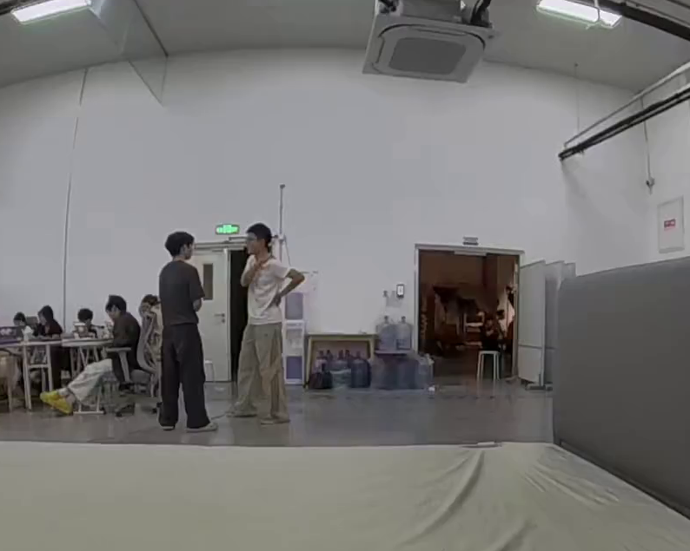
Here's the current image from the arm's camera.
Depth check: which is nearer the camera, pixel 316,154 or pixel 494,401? pixel 494,401
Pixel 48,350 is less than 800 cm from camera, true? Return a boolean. true
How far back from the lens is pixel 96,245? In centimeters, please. roughly 720 cm
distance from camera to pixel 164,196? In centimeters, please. roughly 732 cm
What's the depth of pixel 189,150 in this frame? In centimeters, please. roughly 741 cm
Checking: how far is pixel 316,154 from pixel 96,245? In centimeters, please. roughly 363 cm
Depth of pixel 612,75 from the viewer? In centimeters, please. roughly 739 cm
